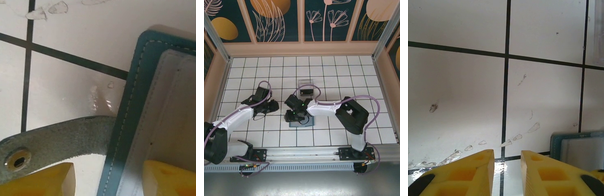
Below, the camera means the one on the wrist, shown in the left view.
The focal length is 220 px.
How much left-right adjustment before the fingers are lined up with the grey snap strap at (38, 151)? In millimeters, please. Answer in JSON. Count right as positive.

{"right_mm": -28}

